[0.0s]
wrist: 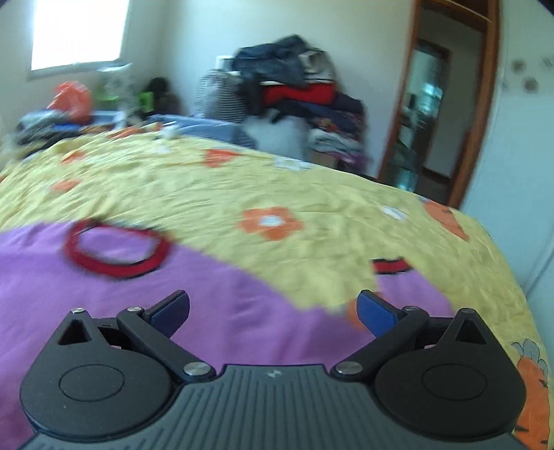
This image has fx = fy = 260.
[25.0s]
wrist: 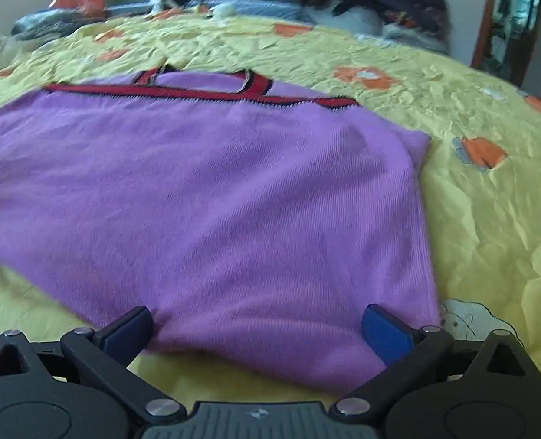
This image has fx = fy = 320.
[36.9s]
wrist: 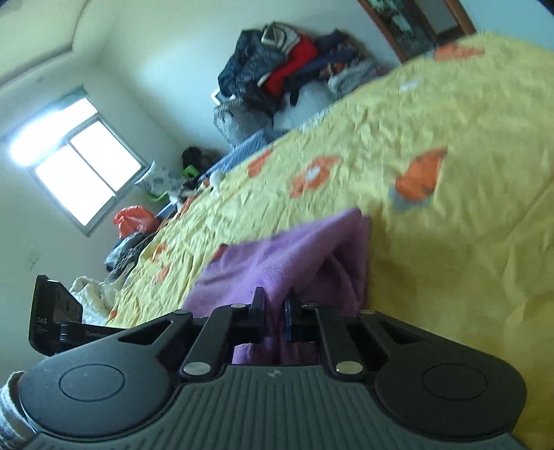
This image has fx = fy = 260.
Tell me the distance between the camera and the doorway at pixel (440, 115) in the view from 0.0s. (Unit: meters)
Somewhere near 2.89 m.
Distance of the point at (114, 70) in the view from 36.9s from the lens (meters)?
It's roughly 2.36 m from the lens.
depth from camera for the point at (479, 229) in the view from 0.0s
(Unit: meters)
The depth is 0.49 m.
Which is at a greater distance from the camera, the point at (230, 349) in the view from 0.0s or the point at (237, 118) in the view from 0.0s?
It's the point at (237, 118) in the view from 0.0s.
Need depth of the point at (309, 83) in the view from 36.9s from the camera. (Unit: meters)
Depth: 1.72 m.
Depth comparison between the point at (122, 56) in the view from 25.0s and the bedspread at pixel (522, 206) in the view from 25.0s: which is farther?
The point at (122, 56) in the view from 25.0s sits farther back.
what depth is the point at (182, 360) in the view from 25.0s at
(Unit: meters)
Roughly 0.13 m from the viewpoint.
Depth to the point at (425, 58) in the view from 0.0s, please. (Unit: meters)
About 2.64 m from the camera.
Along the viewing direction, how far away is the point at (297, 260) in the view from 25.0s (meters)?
Approximately 0.16 m.
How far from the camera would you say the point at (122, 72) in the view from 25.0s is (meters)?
About 0.41 m from the camera.
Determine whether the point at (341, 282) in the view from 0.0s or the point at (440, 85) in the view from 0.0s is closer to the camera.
Looks like the point at (341, 282) in the view from 0.0s.
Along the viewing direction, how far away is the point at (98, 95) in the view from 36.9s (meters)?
The depth is 2.28 m.
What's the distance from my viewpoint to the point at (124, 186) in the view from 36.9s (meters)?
2.37 m, roughly.
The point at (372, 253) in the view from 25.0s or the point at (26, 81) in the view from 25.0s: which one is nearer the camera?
That would be the point at (372, 253) in the view from 25.0s.
